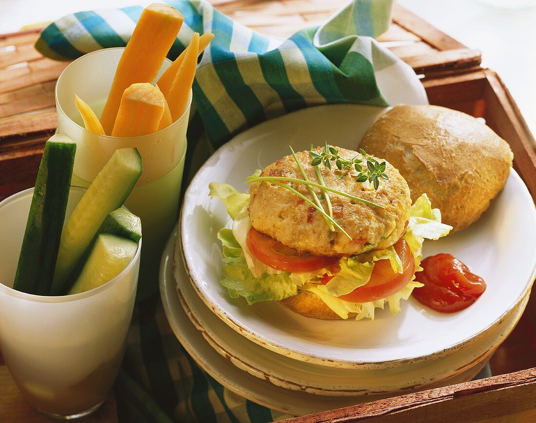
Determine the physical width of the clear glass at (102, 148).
7.6 cm

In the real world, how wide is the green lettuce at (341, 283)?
11.7 cm

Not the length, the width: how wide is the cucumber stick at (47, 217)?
1.8 cm

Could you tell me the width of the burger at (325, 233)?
13.7 cm

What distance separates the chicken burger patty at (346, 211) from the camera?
51.1 cm

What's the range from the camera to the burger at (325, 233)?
50.8 cm

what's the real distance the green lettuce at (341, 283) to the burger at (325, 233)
3.1 cm

